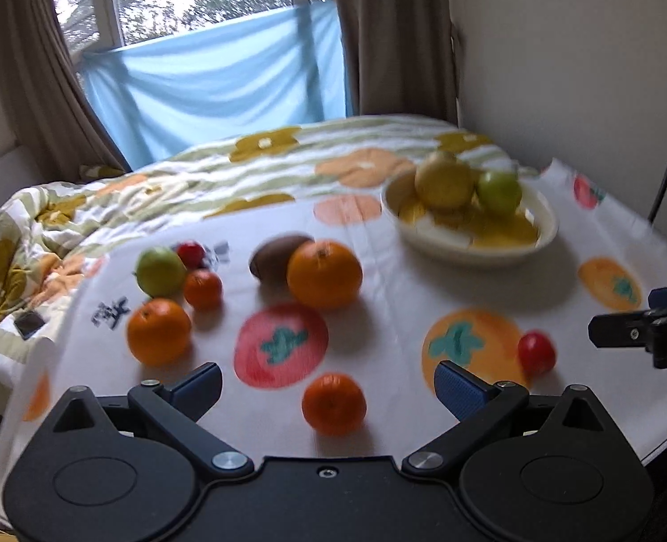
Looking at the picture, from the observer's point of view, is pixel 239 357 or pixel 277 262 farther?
pixel 277 262

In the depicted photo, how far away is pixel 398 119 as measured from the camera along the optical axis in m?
1.244

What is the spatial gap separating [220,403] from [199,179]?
996 millimetres

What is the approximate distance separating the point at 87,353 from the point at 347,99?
1572 millimetres

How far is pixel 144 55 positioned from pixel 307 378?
1.723 m

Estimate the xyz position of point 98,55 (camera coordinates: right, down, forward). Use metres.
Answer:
(-1.146, -1.099, 1.065)

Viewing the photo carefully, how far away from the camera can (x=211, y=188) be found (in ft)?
3.243

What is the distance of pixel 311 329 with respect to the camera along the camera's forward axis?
0.264m

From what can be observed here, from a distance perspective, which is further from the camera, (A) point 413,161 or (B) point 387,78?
(B) point 387,78

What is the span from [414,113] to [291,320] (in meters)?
1.497

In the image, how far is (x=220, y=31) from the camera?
1.204 meters

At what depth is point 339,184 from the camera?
856 mm

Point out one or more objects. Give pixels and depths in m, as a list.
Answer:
- small round orange mandarin (334,404): 0.183 m

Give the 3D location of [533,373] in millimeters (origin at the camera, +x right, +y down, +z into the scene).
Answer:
(145, 72, 200)

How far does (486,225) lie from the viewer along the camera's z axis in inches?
13.46

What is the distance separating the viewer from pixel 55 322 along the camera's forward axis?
57.0cm

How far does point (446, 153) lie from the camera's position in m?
0.345

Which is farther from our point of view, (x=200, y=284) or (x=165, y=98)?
(x=165, y=98)
